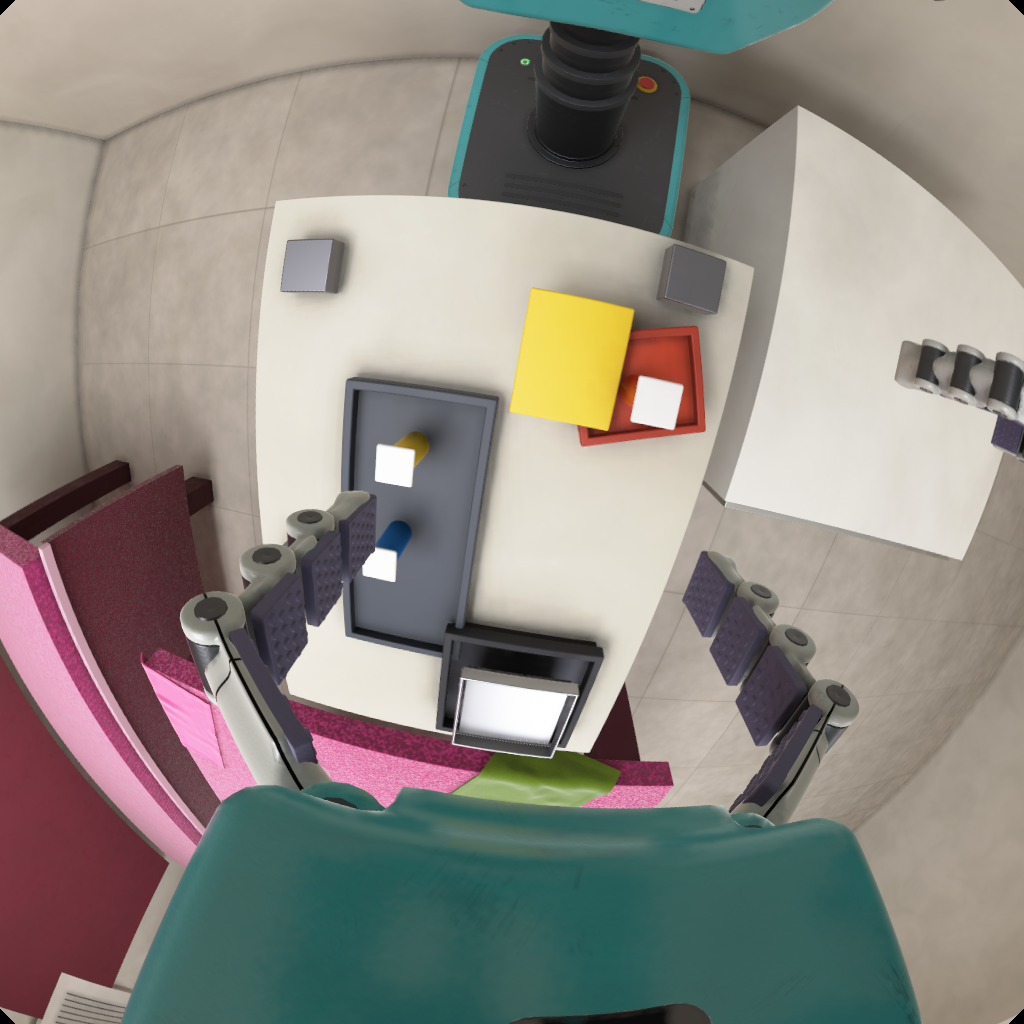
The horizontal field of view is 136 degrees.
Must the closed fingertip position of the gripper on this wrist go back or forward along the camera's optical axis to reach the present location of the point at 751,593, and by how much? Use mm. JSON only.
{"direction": "back", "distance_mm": 30}

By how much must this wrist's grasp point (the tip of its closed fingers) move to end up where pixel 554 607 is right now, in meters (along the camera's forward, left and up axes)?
(0.347, -0.041, -0.099)

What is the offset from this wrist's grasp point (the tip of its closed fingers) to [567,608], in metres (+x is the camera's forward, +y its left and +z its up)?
(0.347, -0.056, -0.100)

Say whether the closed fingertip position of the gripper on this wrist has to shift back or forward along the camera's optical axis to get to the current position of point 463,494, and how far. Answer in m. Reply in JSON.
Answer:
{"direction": "forward", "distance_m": 0.288}

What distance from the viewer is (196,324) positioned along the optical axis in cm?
103.4

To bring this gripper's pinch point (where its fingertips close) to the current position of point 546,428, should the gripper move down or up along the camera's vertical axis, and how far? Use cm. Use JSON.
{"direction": "up", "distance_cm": 9.5}

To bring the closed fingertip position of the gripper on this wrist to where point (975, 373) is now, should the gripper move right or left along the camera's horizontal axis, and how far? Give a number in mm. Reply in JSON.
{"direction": "right", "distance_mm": 180}

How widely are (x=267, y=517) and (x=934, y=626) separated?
264.7cm

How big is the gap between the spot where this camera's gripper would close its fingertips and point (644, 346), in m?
0.262

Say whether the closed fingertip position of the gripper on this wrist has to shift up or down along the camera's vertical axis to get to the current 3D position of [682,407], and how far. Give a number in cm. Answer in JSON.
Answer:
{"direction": "up", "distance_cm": 10.6}

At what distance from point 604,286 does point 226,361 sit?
4.098ft

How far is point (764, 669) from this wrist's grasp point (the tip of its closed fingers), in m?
0.083

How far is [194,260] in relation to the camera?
3.105 feet

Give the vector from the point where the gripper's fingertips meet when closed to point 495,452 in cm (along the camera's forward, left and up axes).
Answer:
(27.7, 2.6, 7.3)

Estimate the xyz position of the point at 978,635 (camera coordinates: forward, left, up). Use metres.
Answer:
(1.392, -2.793, -0.739)

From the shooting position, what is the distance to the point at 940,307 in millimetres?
432

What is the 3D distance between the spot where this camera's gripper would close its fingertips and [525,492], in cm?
29.4

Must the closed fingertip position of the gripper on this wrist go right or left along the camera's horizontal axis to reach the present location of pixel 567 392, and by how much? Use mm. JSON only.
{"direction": "right", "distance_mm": 35}

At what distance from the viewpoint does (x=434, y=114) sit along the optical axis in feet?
2.588

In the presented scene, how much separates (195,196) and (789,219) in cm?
160.8
